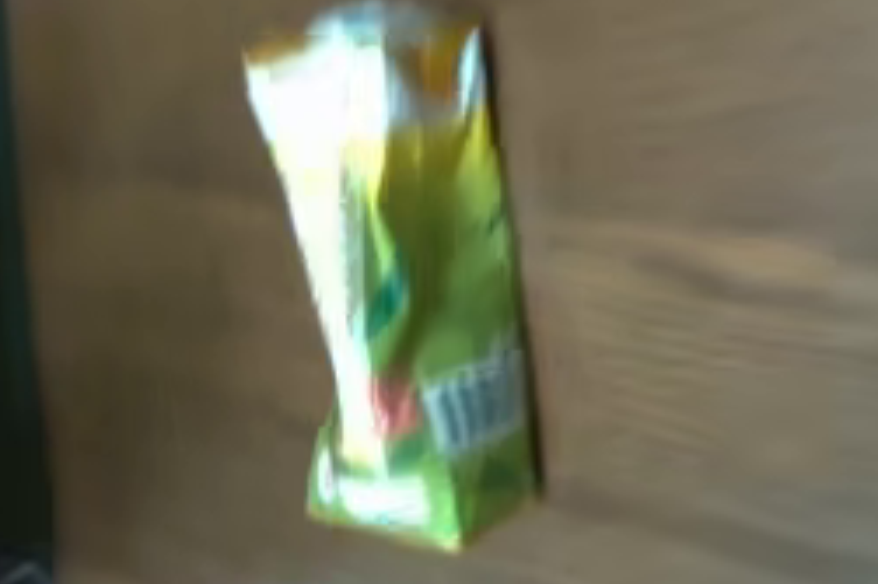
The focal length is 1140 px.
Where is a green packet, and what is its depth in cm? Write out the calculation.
Pixel: (400, 274)
Edges: (311, 287), (519, 260)
Span in pixels = sqrt((519 - 311)**2 + (287 - 260)**2) = 210 px
Physical span ~ 5.7 cm
Distance from the camera = focal length * physical span / span in pixels = 1140 * 5.7 / 210 = 30.9 cm
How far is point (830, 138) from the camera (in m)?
0.251
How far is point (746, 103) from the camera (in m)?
0.263
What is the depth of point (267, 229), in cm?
37.2
